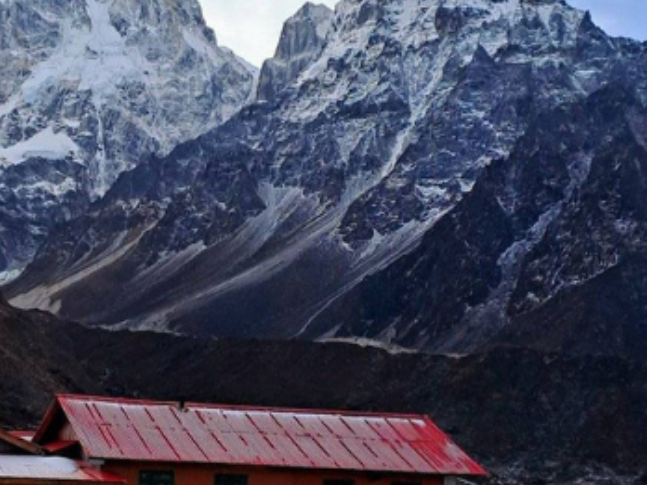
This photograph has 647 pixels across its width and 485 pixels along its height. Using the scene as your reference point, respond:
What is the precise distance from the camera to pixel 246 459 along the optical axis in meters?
35.5

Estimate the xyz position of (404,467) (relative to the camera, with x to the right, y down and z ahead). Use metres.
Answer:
(2.00, 5.65, 36.74)

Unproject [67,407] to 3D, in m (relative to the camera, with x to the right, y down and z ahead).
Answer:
(-6.49, 4.22, 36.16)

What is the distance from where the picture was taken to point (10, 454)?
115 ft

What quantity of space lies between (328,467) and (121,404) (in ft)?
18.7

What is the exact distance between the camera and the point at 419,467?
36.9m

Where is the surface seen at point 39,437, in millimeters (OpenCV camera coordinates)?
(-7666, 5298, 38460)

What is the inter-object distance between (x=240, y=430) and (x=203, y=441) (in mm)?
1406

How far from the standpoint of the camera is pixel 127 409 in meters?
37.1

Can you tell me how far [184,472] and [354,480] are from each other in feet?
14.5

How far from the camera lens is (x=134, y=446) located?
34814 millimetres

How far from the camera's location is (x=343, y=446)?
3744 centimetres

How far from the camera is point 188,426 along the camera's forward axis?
36875 millimetres

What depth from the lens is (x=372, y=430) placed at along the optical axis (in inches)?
1534

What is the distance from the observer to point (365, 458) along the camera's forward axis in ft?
121
